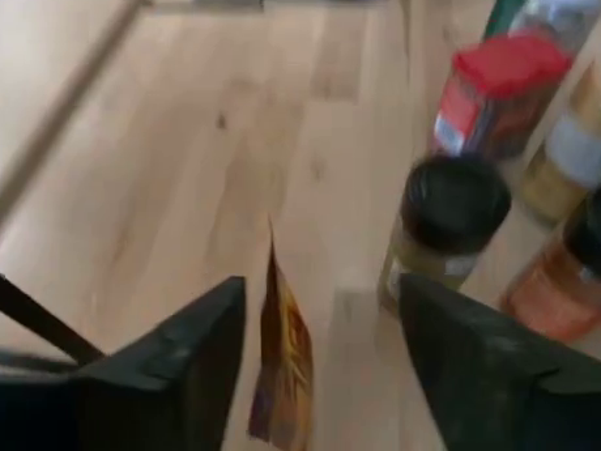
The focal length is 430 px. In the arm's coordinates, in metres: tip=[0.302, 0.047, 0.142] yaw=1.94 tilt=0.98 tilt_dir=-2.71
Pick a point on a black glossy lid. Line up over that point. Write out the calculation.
Black glossy lid: at (457, 198)
Going straight down, the gripper lands at: (324, 416)
Error right in the image: about 0.062 m
Error up in the image: about 0.066 m
Image right, in the arm's axes = (cos(yaw), sin(yaw)) = (cos(1.94), sin(1.94)) = (-0.361, 0.933)
Image up, in the arm's axes = (-sin(yaw), cos(yaw)) = (-0.933, -0.361)
Move = error right * image right + error up * image up = 0.062 * (-0.361, 0.933) + 0.066 * (-0.933, -0.361) = (-0.084, 0.034) m
Goal = tip + move = (0.302, 0.047) + (-0.084, 0.034) = (0.218, 0.081) m
Distance to move = sqrt((-0.084)^2 + 0.034^2) = 0.091 m
Lined up to begin with (within 0.02 m)? 0.091 >= 0.02, so no
